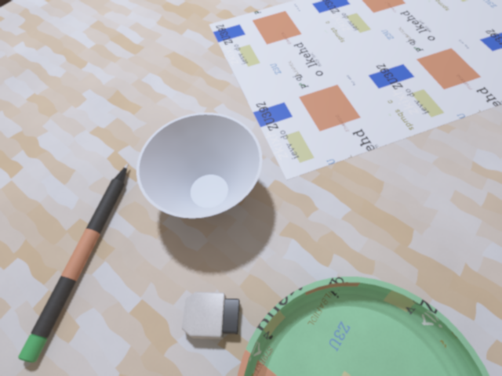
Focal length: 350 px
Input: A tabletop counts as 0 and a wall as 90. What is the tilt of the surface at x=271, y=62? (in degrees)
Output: 0 deg.
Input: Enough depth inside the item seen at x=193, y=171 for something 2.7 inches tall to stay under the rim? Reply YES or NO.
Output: NO.
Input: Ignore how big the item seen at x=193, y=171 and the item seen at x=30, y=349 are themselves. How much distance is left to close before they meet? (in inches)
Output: 1.6 inches.
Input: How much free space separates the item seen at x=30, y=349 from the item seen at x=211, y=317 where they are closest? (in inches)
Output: 3.1 inches.
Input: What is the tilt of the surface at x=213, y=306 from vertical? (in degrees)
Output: 90 deg.
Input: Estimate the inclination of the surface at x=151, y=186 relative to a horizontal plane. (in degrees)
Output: 60 deg.
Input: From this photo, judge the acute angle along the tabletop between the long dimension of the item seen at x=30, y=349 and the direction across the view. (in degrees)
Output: 75 deg.
